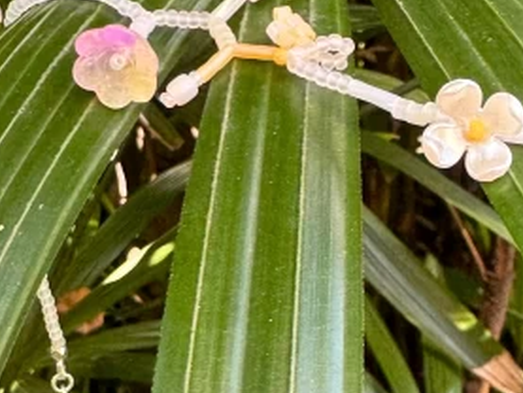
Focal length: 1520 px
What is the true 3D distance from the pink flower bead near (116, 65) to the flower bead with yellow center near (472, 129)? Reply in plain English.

The distance separating the pink flower bead near (116, 65) and the flower bead with yellow center near (472, 129) is roughly 6.3 centimetres.

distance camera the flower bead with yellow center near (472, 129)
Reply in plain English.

Looking through the camera, the flower bead with yellow center near (472, 129) is about 25.7 centimetres away.

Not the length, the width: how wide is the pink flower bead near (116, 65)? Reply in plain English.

Measured across, the pink flower bead near (116, 65) comes to 1.7 centimetres.

